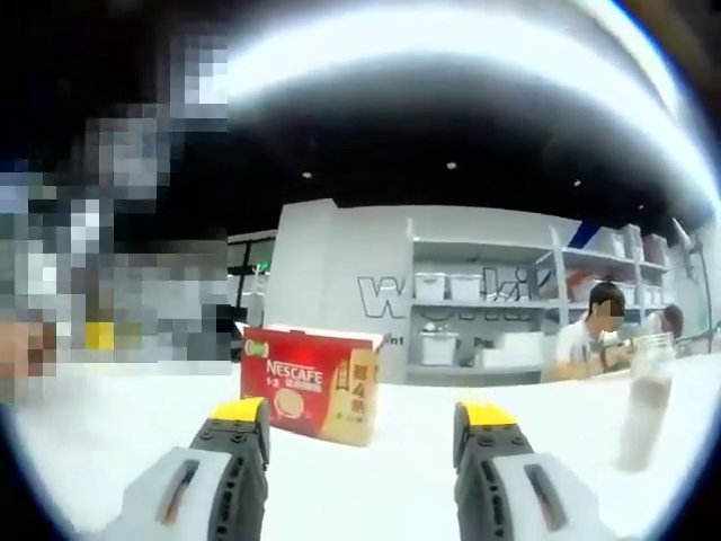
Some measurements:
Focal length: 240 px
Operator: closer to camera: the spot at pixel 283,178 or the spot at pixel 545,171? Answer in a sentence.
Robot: Between the spot at pixel 283,178 and the spot at pixel 545,171, the one closer to the camera is the spot at pixel 545,171.
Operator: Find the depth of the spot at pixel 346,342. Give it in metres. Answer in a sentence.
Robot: From where the picture was taken, the spot at pixel 346,342 is about 0.34 m away.
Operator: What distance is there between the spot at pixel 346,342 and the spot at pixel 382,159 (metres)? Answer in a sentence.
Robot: In the real scene, the spot at pixel 346,342 and the spot at pixel 382,159 are separated by 2.29 m, point to point.
